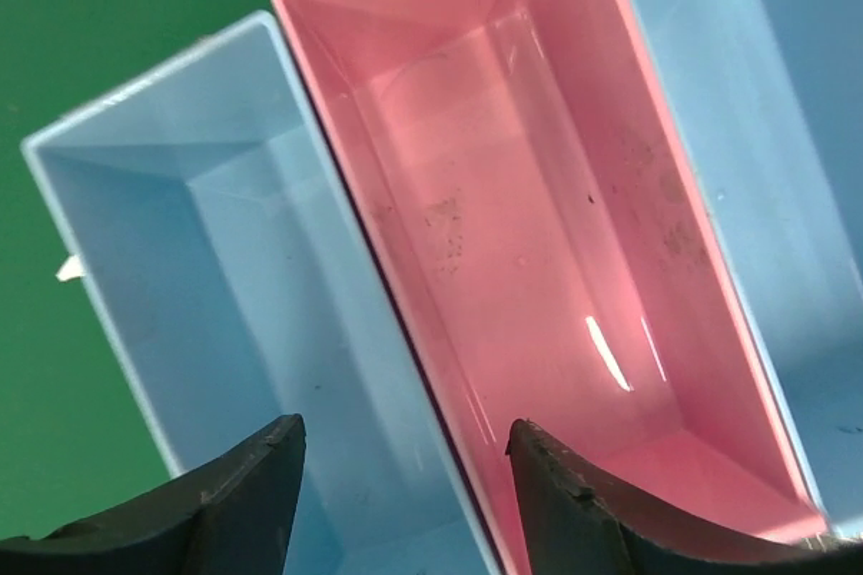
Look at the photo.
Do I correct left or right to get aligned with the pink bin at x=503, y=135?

right

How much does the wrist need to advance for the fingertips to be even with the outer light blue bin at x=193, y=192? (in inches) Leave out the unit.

4.5

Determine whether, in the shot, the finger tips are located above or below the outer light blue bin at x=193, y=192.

Below

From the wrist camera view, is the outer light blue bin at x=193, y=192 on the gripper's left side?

Yep

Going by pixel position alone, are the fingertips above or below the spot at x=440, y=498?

Above

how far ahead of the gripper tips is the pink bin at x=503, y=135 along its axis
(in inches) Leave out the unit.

4.4

